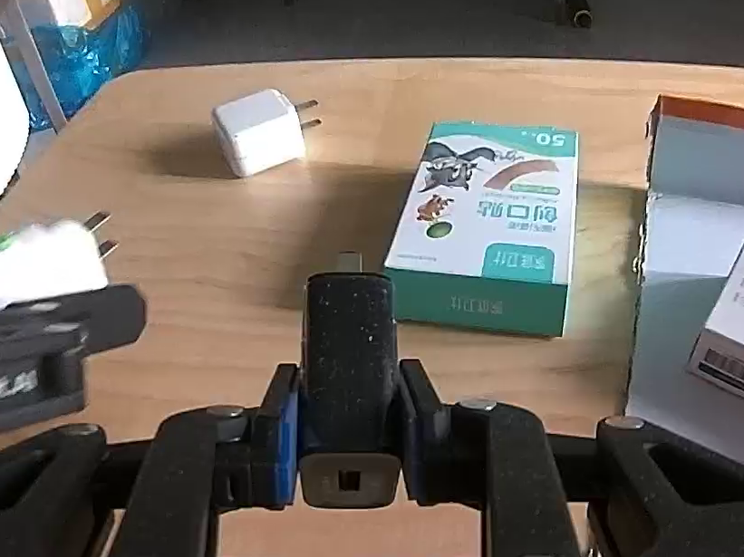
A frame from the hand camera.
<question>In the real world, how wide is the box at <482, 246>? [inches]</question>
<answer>2.6 inches.</answer>
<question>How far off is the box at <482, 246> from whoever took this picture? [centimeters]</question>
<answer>24.1 centimeters.</answer>
